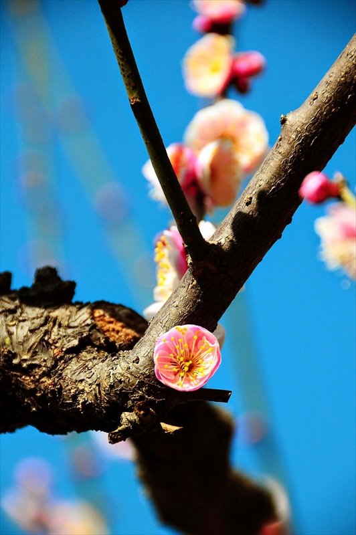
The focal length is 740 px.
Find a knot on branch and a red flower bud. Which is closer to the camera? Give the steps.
Knot on branch: pixel (47, 289), depth ≈ 27.0 cm
Red flower bud: pixel (318, 188), depth ≈ 24.2 cm
Depths: 24.2 < 27.0
Answer: red flower bud
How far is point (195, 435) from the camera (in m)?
0.282
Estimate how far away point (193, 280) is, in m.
0.229
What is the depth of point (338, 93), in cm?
22.3
